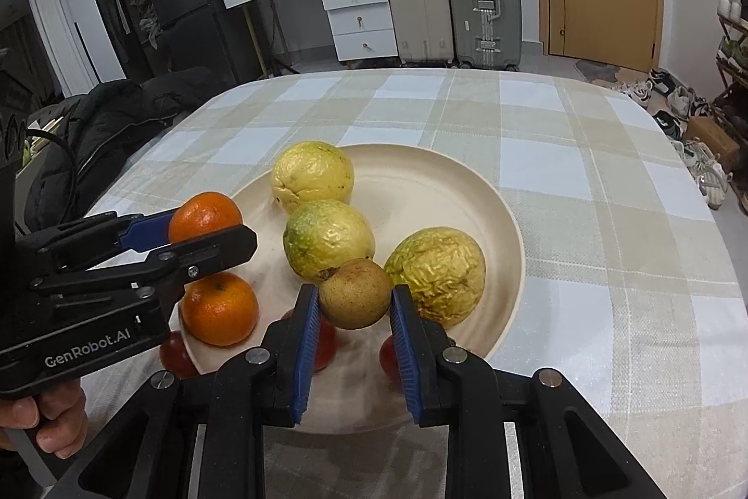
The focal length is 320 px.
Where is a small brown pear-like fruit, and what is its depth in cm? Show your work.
Position in the image: (355, 298)
Edges: (319, 294), (390, 294)
Span in pixels = 390 − 319 = 71 px
Actual span ≈ 2.6 cm
Distance = focal length × actual span ÷ span in pixels = 320 × 2.6 ÷ 71 = 11.7 cm
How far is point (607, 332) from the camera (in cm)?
12.2
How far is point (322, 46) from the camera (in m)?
2.005
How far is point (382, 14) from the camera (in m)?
1.385
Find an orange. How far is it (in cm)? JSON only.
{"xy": [219, 307], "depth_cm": 14.4}
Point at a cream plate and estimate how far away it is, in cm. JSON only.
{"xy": [407, 189], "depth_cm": 22.0}
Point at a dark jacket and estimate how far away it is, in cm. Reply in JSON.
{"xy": [118, 116], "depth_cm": 59.8}
